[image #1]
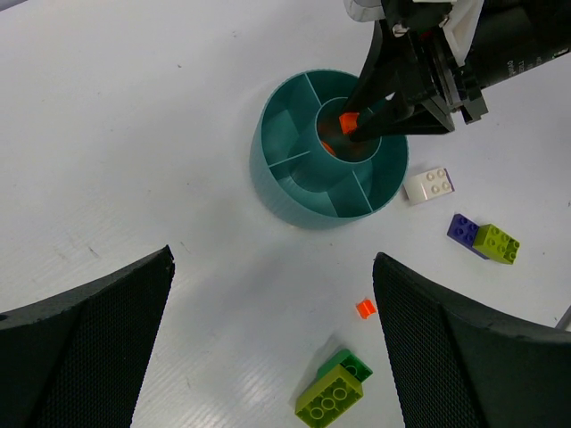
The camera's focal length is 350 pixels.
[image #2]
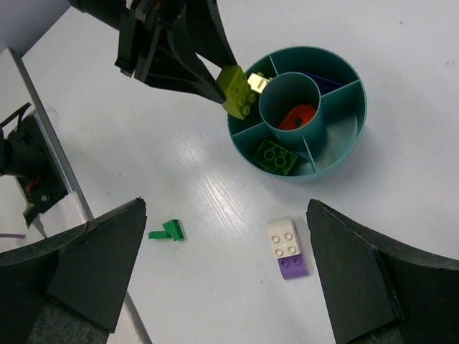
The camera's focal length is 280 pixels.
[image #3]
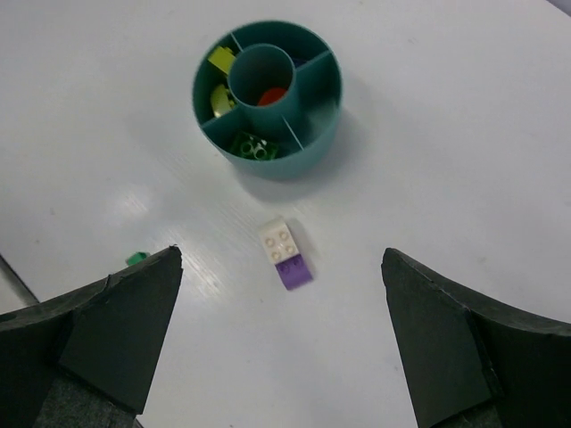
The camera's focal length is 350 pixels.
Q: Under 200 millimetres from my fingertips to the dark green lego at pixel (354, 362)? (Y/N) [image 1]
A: N
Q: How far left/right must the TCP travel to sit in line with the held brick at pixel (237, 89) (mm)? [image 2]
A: right by 6
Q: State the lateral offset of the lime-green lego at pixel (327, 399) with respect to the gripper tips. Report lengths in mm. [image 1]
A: right by 48
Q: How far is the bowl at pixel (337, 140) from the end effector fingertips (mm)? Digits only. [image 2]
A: 255
